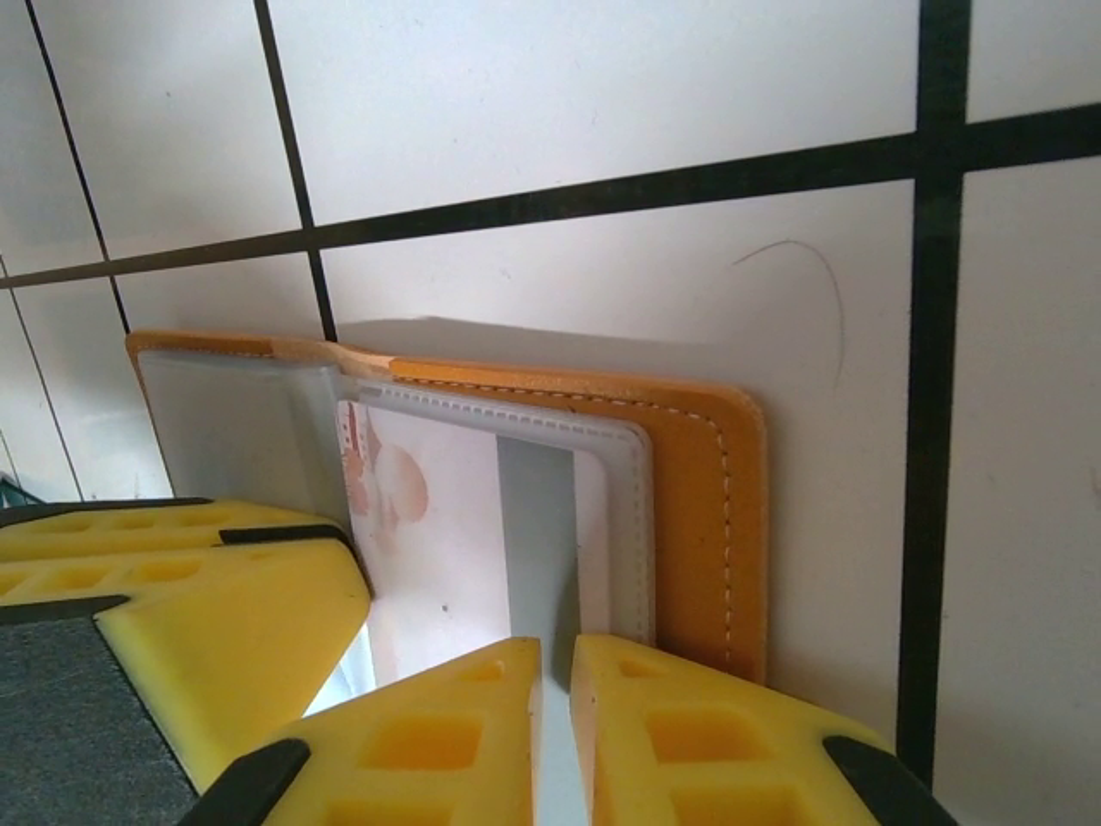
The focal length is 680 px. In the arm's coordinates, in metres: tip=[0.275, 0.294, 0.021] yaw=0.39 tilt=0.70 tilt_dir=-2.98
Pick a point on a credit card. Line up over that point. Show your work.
Credit card: pixel (439, 551)
Spot straight below the gripper: (574, 662)
Offset right in the image: about -0.027 m
Offset up in the image: about 0.009 m
Image right, in the arm's axes = (cos(yaw), sin(yaw)) = (cos(0.39), sin(0.39)) = (0.925, 0.380)
Image up, in the arm's axes = (-sin(yaw), cos(yaw)) = (-0.380, 0.925)
Move = offset right * image right + offset up * image up = -0.027 * (0.925, 0.380) + 0.009 * (-0.380, 0.925) = (-0.028, -0.002) m
New position = tip + move = (0.275, 0.294) + (-0.028, -0.002) = (0.247, 0.292) m
Distance to move = sqrt((-0.028)^2 + (-0.002)^2) = 0.028 m
Lined up to begin with (within 0.02 m)? 0.028 >= 0.02, so no
